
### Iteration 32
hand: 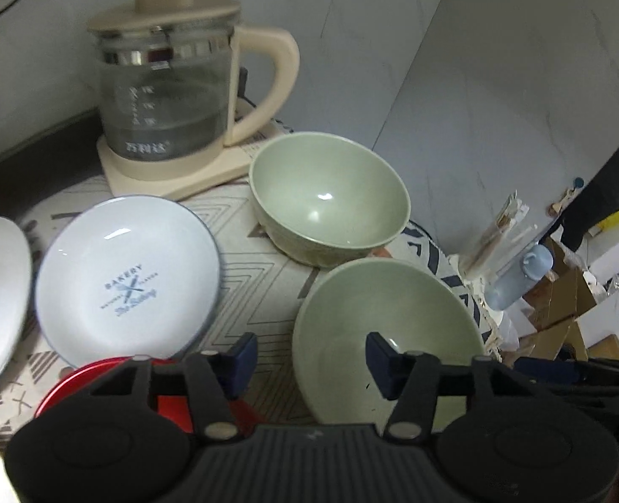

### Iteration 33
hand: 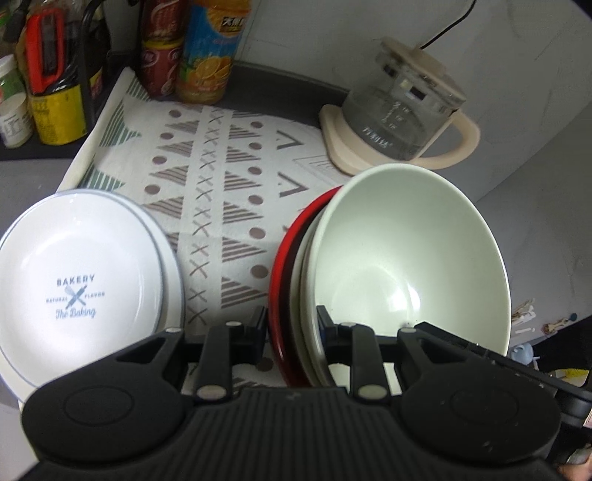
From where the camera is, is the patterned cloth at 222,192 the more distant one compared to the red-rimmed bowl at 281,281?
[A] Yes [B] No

A

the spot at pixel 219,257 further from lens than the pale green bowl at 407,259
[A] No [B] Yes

B

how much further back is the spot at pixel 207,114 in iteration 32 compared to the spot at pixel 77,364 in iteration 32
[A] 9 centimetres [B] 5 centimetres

A

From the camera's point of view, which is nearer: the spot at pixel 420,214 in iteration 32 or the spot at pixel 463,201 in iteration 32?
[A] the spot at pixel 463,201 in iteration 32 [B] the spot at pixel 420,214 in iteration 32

A

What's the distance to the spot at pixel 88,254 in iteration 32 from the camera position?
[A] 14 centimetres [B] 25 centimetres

B

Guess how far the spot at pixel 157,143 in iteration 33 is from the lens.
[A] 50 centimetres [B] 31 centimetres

B

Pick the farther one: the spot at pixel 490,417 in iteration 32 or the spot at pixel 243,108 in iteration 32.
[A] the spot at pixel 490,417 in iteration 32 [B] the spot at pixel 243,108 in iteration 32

B

